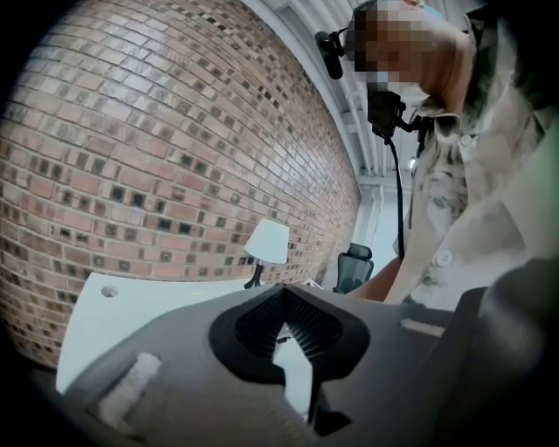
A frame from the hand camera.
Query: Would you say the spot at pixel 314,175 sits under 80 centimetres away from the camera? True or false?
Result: False.
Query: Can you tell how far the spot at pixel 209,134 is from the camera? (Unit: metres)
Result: Approx. 0.408 metres.
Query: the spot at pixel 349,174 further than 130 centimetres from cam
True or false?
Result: True.
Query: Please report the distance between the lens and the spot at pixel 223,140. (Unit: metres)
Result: Approx. 0.455 metres.
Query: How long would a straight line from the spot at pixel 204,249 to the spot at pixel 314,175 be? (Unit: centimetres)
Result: Approx. 91.6 centimetres.
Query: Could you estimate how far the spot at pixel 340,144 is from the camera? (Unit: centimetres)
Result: Approx. 134.4 centimetres.
